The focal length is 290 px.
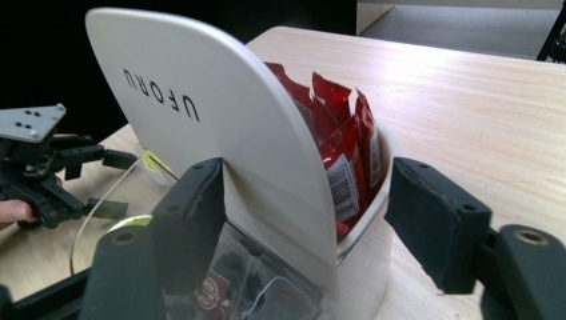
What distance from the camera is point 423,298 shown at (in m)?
0.204

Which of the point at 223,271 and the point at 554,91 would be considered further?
the point at 554,91

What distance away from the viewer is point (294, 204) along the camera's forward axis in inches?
3.50

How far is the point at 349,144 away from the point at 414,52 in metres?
0.378

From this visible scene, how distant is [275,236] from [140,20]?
0.090 m

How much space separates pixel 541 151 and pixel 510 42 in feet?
5.371

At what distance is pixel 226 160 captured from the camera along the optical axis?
3.45 inches

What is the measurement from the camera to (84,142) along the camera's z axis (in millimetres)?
366

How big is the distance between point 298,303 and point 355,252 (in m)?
0.037

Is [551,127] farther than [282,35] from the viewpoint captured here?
No

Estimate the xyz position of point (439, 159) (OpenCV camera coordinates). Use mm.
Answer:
(153, 0, 282)

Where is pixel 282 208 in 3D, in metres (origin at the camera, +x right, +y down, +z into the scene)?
(0.000, 0.016, 0.096)

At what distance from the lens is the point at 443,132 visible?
30.3 centimetres

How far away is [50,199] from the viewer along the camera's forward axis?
0.297 meters

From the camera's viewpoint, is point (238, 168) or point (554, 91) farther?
point (554, 91)

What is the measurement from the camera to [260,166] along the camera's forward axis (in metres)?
0.091

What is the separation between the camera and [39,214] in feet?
0.946
